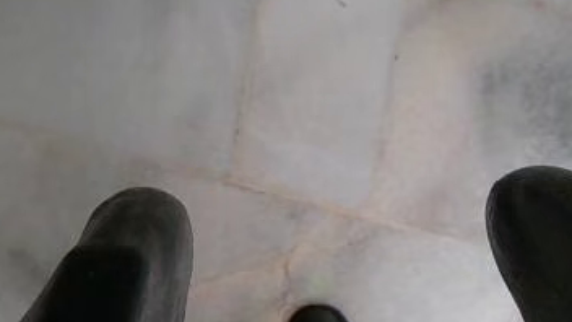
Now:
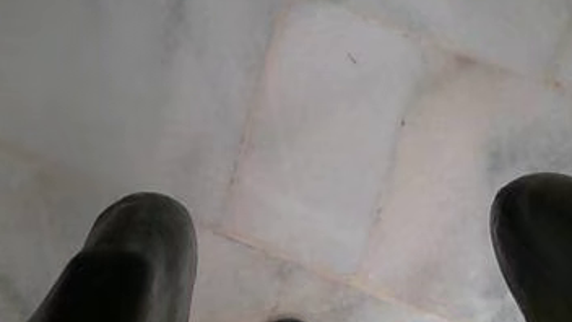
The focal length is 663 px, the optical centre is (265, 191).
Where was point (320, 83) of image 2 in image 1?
[312, 28]
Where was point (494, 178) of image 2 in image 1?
[490, 99]
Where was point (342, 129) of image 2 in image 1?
[337, 69]
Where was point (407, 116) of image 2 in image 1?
[399, 50]
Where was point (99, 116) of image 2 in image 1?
[101, 84]
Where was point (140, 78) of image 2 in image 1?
[137, 44]
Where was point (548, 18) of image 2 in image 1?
out of view
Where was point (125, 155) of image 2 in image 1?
[130, 118]
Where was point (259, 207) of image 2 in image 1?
[266, 153]
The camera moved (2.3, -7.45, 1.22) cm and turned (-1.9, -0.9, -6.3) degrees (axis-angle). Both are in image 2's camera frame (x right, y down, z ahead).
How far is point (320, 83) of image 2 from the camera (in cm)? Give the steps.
Match in image 1: (312, 28)
Lens distortion: small
With the camera's turn undone = (312, 28) rotated by (1.9, 0.9, 6.3) degrees = (342, 11)
Shift in y = 11 - 83 = -72 px
Pixels from centre = 11 - 191 = -180 px
Depth = (focal length * move down - pixels from centre * move ahead) / shift = (663 * (-7.45) - (-180) * 1.22) / (-72) = (-4939.35 - (-219.6)) / (-72) = -4719.75 / (-72) = 65.6 cm
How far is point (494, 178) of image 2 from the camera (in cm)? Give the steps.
Match in image 1: (490, 99)
Lens distortion: small
With the camera's turn undone = (490, 99) rotated by (1.9, 0.9, 6.3) degrees = (513, 102)
Shift in y = 102 - 178 = -76 px
Pixels from centre = 102 - 191 = -89 px
Depth = (focal length * move down - pixels from centre * move ahead) / shift = (663 * (-7.45) - (-89) * 1.22) / (-76) = (-4939.35 - (-108.58)) / (-76) = -4830.77 / (-76) = 63.6 cm
